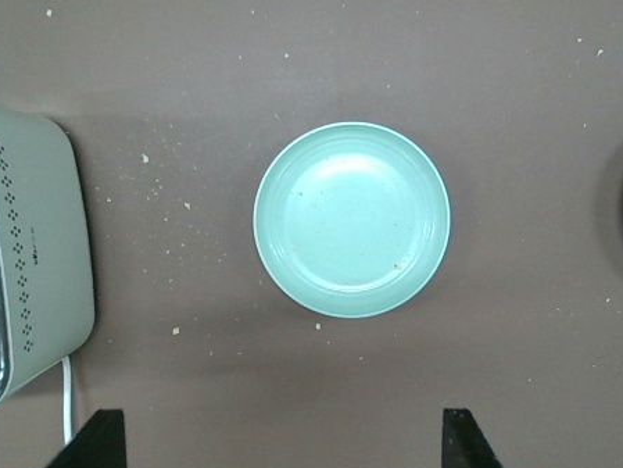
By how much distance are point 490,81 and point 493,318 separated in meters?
0.250

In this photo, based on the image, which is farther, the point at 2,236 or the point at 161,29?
the point at 161,29

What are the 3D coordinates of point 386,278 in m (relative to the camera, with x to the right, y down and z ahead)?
(0.078, 0.046, 0.563)

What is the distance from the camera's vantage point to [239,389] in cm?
58.4

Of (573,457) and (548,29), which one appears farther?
(573,457)

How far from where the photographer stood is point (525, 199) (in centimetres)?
56.0

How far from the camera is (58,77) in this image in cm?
55.2

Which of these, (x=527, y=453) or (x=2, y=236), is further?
(x=527, y=453)

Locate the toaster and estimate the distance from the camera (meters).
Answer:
[35,246], 0.446 meters

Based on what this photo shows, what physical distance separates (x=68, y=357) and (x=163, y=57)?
33.2 centimetres

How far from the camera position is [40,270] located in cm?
45.3

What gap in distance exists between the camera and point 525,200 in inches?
22.07

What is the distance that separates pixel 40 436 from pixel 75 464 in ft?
1.814

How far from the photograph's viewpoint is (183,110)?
1.818 feet

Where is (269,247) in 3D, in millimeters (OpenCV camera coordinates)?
(-42, 14, 552)

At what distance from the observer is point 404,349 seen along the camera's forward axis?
1.897 feet

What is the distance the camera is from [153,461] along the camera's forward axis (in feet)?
1.947

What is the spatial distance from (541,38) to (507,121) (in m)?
0.092
